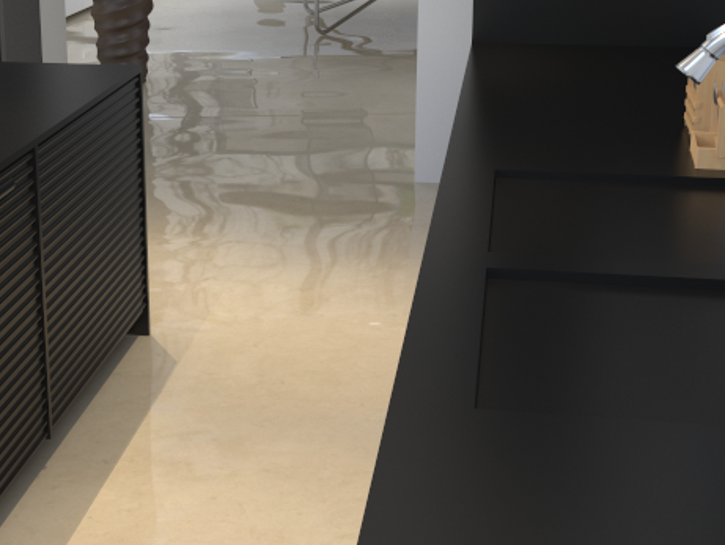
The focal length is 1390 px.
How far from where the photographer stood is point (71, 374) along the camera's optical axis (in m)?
3.60

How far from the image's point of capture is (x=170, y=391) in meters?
3.96

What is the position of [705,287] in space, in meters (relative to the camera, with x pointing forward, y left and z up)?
(2.32, -0.55, -0.02)

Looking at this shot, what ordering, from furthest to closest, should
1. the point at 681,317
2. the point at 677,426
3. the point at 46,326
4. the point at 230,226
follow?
the point at 230,226
the point at 46,326
the point at 681,317
the point at 677,426

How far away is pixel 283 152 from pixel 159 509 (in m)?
3.51

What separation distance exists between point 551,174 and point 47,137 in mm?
1217

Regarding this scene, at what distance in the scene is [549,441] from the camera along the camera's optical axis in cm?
173

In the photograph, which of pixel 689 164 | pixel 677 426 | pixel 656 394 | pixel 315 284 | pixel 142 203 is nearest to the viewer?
pixel 677 426

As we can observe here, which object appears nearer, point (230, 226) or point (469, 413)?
point (469, 413)

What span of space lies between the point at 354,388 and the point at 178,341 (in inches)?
25.2

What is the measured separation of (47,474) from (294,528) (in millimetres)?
667

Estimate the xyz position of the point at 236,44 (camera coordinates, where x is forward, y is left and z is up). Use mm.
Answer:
(9513, 866, 1567)

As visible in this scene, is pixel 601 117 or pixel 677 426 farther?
pixel 601 117

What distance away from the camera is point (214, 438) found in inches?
145

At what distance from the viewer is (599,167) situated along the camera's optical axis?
9.81ft

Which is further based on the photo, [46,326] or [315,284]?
[315,284]

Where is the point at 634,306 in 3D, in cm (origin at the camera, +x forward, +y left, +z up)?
(224, -43, -5)

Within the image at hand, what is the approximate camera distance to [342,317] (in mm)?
4540

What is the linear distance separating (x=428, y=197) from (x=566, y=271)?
3.58 m

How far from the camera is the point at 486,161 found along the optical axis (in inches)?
119

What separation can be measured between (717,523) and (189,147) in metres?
5.36

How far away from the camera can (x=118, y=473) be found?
137 inches

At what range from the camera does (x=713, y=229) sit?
2644mm
